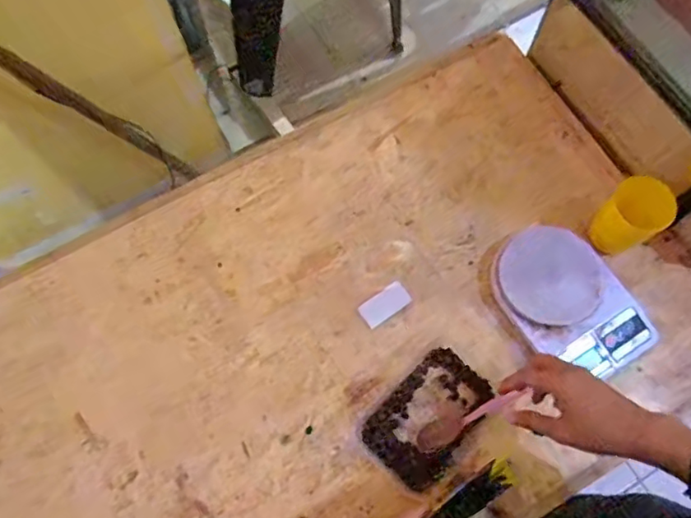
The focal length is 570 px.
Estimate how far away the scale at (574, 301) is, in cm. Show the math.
Edge pixels: (513, 235), (621, 369)
True size ≈ 21.1 cm
Apparent size = √((621 - 513)² + (369 - 235)²) = 172 px
Distance = focal length · true size / apparent size = 570 · 21.1 / 172 = 69.9 cm
